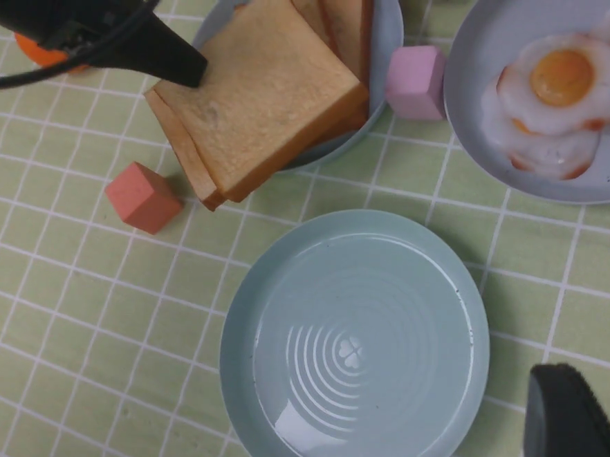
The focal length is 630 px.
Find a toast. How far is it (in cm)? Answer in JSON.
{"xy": [279, 90], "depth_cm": 43.9}
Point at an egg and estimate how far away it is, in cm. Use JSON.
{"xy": [571, 87], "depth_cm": 39.4}
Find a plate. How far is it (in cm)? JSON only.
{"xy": [356, 341], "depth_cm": 42.3}
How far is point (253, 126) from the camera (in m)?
0.438
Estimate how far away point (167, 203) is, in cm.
49.4
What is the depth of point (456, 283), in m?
0.402
